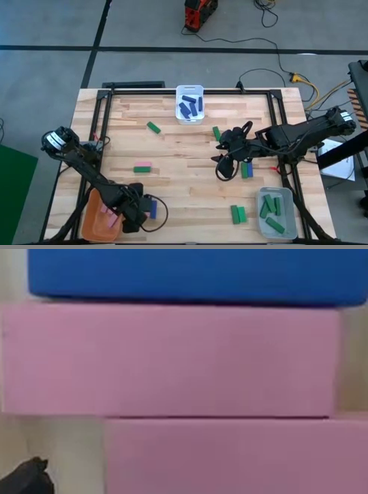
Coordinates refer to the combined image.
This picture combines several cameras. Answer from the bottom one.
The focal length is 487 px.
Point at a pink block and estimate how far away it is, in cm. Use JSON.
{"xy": [168, 361], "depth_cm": 10.5}
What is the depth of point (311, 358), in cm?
10.8
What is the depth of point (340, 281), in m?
0.106
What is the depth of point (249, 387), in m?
0.107
